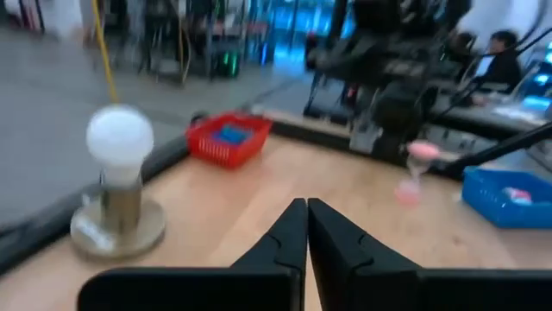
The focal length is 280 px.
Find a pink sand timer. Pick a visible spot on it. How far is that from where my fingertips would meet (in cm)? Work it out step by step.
Where the fingertips would meet: pixel (304, 207), depth: about 11.0 cm
Pink sand timer: pixel (424, 151), depth: about 45.0 cm
Forward = object depth - fingertip depth = 45.0 - 11.0 = 34.0 cm
Right of the fingertips: about 22.7 cm
Down from the fingertips: about -3.0 cm
Distance = sqrt(forward^2 + right^2 + down^2) = sqrt(34.0^2 + 22.7^2 + (-3.0)^2) = 41.0 cm
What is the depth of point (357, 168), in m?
0.578
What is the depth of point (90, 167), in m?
1.937
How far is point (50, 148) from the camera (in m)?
2.089
